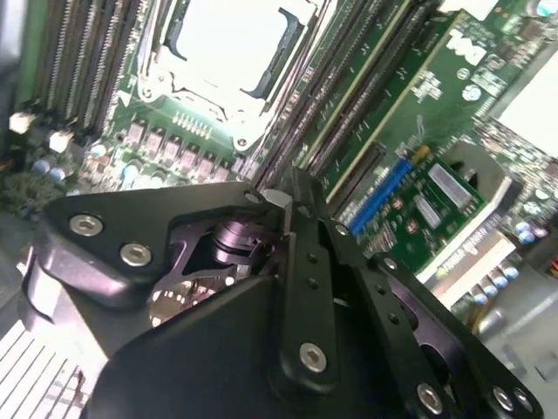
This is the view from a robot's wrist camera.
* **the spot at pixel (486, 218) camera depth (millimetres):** 136
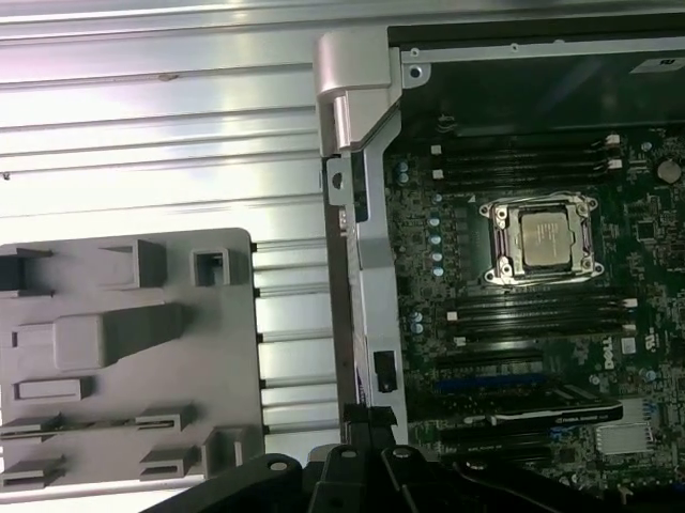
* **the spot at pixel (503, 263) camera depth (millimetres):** 354
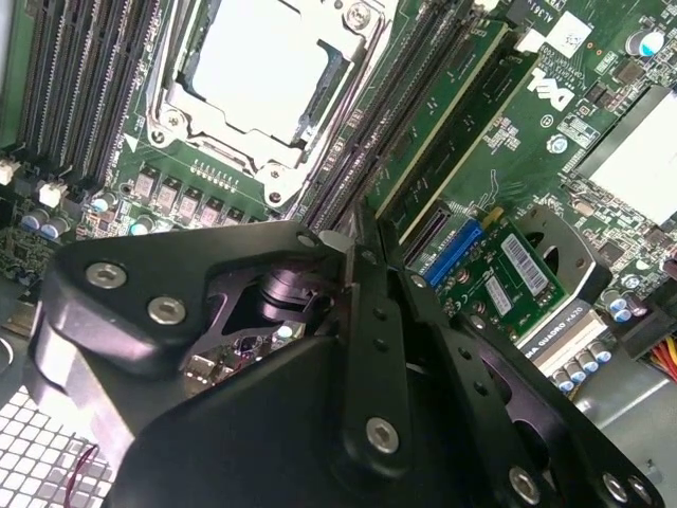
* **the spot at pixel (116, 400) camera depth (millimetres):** 65
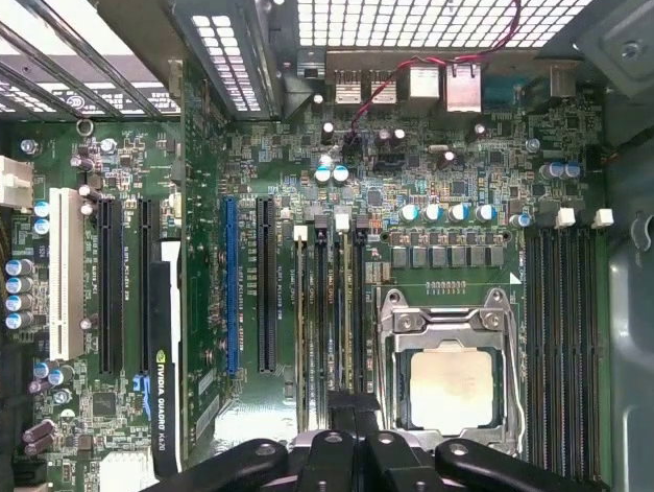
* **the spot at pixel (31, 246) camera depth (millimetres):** 215
